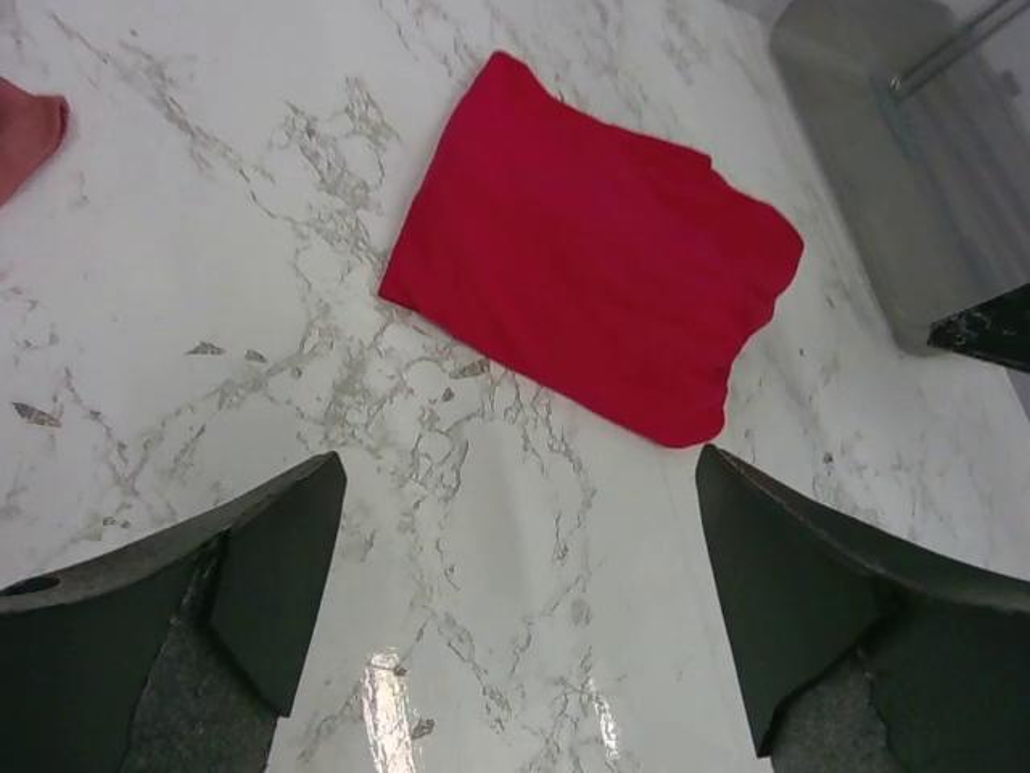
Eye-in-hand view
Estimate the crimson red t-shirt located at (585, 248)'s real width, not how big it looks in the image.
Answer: 23.4 cm
